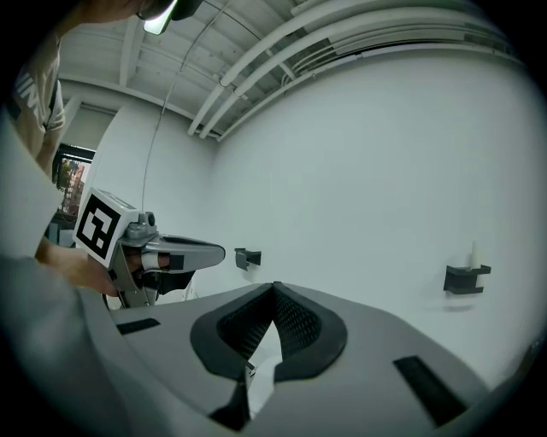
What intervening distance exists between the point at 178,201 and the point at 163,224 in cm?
32.2

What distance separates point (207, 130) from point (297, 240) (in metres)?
1.797

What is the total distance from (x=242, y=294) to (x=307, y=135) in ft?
3.010

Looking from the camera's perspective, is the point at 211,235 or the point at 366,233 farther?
the point at 211,235

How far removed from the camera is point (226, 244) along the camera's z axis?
114.2 cm

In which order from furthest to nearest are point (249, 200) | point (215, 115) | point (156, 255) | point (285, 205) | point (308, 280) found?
point (215, 115), point (249, 200), point (285, 205), point (308, 280), point (156, 255)

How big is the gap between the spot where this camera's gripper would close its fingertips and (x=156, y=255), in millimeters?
126

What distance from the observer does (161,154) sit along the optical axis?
3.918 feet

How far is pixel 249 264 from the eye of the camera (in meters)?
0.911

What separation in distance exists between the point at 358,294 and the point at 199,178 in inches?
78.41

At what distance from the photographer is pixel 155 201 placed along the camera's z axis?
117.6 centimetres

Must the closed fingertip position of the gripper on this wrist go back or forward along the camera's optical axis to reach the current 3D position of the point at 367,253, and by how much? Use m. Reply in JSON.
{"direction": "forward", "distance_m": 0.353}

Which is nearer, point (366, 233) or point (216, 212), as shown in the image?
point (366, 233)

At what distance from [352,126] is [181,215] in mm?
1843

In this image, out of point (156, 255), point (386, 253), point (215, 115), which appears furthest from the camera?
point (215, 115)

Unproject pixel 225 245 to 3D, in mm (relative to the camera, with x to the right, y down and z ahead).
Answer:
(-452, 224, 1157)

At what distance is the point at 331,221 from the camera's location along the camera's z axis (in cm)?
58.2

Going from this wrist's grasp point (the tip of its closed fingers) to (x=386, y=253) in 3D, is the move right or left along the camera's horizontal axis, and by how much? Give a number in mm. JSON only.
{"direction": "right", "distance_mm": 457}

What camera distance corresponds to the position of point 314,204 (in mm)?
650

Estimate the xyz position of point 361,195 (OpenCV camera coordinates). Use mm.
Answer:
(392, -114, 501)

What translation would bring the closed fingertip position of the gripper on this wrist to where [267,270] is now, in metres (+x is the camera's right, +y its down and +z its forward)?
(-0.028, 0.258, 0.688)

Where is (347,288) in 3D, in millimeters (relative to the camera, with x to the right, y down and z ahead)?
(326, 293, 486)

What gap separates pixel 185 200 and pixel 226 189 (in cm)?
65.1

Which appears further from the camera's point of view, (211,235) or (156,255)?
(211,235)

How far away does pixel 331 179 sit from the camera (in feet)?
1.979

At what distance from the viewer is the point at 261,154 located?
3.256ft

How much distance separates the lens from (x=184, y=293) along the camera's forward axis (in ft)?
3.226
